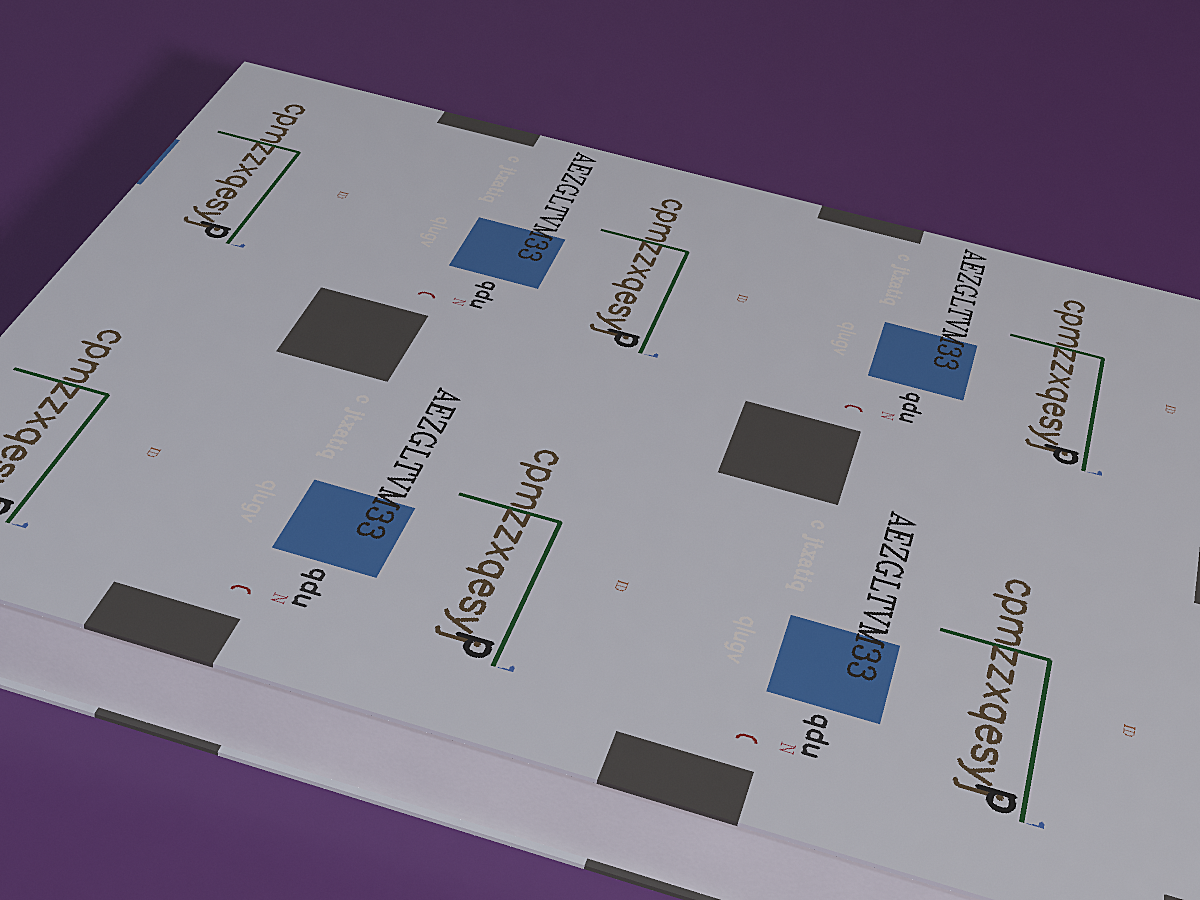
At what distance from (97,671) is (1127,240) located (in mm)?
269

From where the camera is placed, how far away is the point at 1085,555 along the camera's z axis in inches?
13.94

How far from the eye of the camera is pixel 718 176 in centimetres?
47.5

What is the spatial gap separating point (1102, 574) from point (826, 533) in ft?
0.163

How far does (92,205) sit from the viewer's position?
1.453 feet

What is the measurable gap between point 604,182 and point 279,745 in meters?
0.157

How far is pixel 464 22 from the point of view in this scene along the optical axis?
20.40 inches

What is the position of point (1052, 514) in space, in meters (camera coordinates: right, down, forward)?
(0.083, 0.012, 0.361)

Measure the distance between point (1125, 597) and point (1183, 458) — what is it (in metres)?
0.043

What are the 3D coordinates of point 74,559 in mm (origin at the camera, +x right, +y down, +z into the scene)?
(-88, 18, 330)

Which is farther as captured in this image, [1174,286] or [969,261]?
[1174,286]

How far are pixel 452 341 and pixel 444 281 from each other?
0.019 meters

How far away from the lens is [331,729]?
320 mm

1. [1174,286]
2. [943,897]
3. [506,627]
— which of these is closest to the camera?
[943,897]

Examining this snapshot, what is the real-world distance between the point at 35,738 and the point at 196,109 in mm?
195

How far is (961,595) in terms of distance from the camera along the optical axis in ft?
1.127

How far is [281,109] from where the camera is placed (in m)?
0.437

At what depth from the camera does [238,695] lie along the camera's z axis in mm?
322

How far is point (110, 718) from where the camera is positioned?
33.4cm

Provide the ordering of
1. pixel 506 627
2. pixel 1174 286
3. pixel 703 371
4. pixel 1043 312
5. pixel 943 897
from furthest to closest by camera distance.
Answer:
1. pixel 1174 286
2. pixel 1043 312
3. pixel 703 371
4. pixel 506 627
5. pixel 943 897

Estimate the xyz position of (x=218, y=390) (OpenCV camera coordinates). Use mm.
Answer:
(-71, -11, 365)

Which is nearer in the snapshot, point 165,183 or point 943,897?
point 943,897
